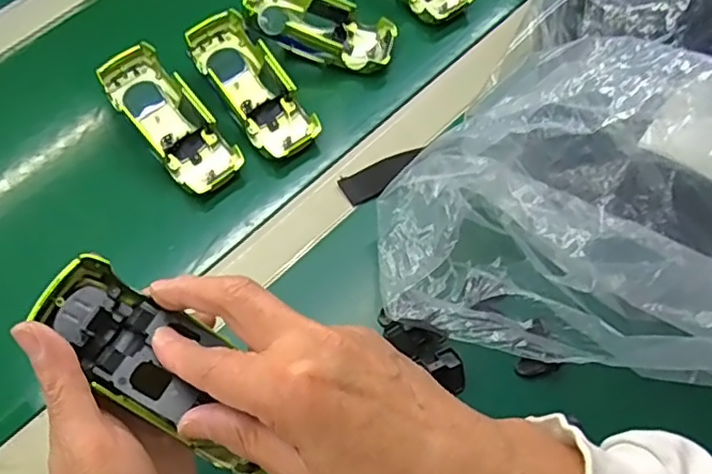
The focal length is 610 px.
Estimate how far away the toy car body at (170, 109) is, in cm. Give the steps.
Edge pixels: (115, 55), (223, 185)
Real size ≈ 13.8 cm
Size in the image = √((223 - 115)² + (185 - 55)²) = 169 px
Distance from the camera = focal length · real size / size in the image = 610 · 13.8 / 169 = 49.8 cm
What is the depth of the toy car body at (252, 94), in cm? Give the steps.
Edge pixels: (205, 20), (300, 152)
Real size ≈ 13.6 cm
Size in the image = √((300 - 205)² + (152 - 20)²) = 163 px
Distance from the camera = focal length · real size / size in the image = 610 · 13.6 / 163 = 50.9 cm
